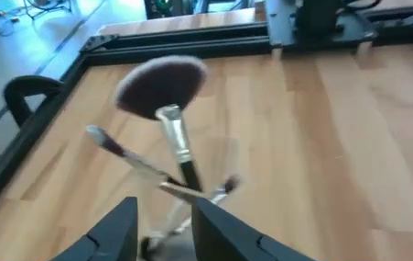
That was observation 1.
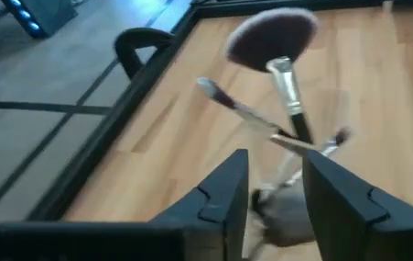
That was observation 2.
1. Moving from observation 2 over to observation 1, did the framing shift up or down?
Up
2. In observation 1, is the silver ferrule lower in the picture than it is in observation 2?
Yes
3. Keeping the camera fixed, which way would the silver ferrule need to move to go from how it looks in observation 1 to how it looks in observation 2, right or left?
Right
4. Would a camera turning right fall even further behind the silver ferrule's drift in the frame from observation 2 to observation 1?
Yes
